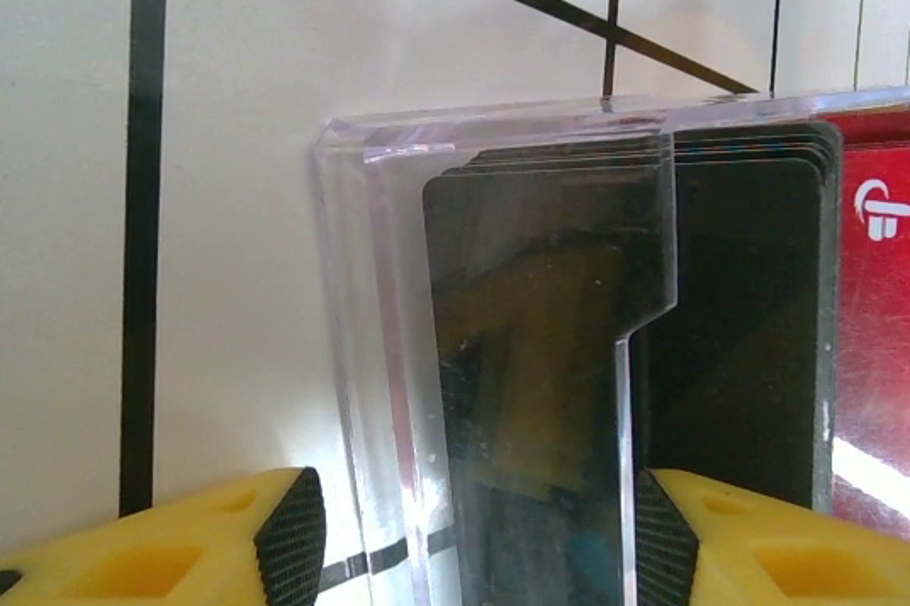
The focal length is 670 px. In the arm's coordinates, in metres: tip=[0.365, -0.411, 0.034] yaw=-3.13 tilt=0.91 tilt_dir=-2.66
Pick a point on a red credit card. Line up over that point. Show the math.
Red credit card: at (888, 179)
Going straight down, the gripper lands at: (371, 457)
Error right in the image ≈ 0.062 m
Error up in the image ≈ 0.044 m
Image right, in the arm's axes = (cos(yaw), sin(yaw)) = (cos(-3.13), sin(-3.13)) = (-1.000, -0.012)
Image up, in the arm's axes = (-sin(yaw), cos(yaw)) = (0.012, -1.000)
Move = error right × image right + error up × image up = 0.062 × (-1.000, -0.012) + 0.044 × (0.012, -1.000) = (-0.061, -0.045) m
New position = tip + move = (0.365, -0.411) + (-0.061, -0.045) = (0.304, -0.456) m
Distance to move = √((-0.061)² + (-0.045)²) = 0.076 m
Lined up to begin with (within 0.02 m)? 0.076 ≥ 0.02, so no
